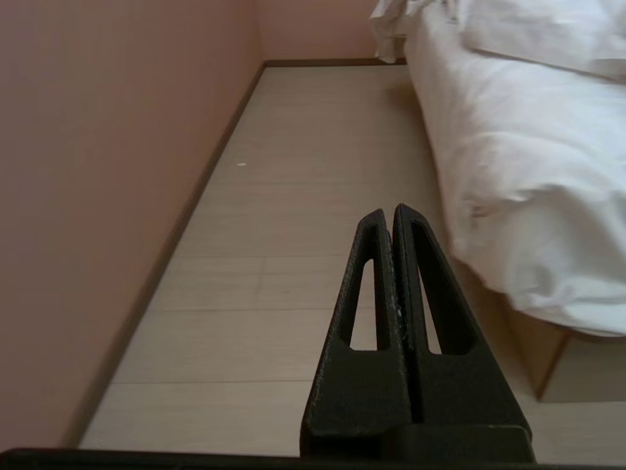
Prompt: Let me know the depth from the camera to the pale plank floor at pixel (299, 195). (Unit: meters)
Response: approximately 1.40 meters

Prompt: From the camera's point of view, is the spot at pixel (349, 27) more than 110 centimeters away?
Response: yes

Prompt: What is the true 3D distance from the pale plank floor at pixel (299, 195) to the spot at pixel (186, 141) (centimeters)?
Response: approximately 38 centimeters

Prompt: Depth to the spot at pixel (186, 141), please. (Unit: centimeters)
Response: approximately 135 centimeters

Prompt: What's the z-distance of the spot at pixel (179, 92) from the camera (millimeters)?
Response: approximately 1303 millimeters

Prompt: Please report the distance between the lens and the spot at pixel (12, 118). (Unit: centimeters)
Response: approximately 69 centimeters

